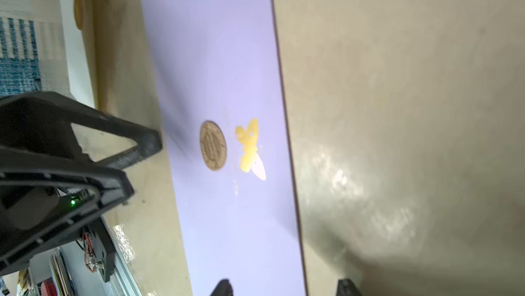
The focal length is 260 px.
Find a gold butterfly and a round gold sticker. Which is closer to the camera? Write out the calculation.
Gold butterfly: pixel (247, 135), depth ≈ 12.4 cm
Round gold sticker: pixel (210, 133), depth ≈ 14.4 cm
Depths: 12.4 < 14.4
Answer: gold butterfly
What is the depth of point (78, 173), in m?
0.124
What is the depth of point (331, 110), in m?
0.092
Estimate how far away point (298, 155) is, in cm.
10.6
